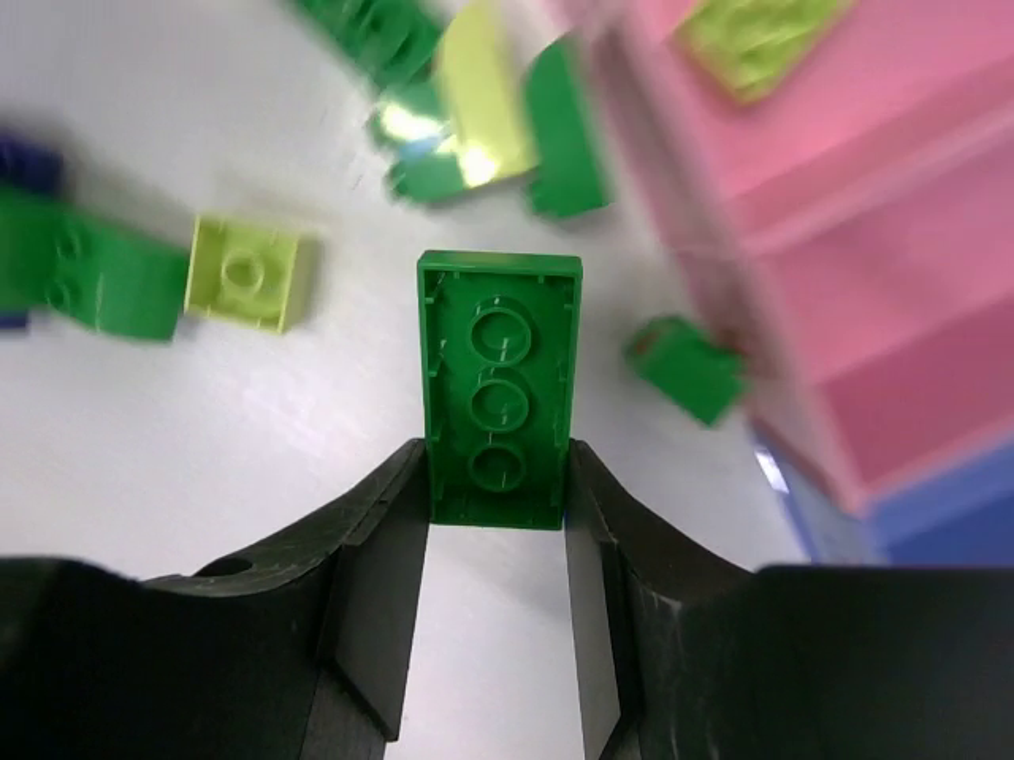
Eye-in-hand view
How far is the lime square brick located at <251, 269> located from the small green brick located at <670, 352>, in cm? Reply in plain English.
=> The distance separating the lime square brick located at <251, 269> and the small green brick located at <670, 352> is roughly 13.0 centimetres.
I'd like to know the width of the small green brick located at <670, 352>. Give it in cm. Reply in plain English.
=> The width of the small green brick located at <670, 352> is 2.1 centimetres.
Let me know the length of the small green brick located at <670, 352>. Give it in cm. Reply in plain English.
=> From one end to the other, the small green brick located at <670, 352> is roughly 3.8 centimetres.
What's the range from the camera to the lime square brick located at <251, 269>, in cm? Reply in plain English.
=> The lime square brick located at <251, 269> lies at roughly 18.8 centimetres from the camera.
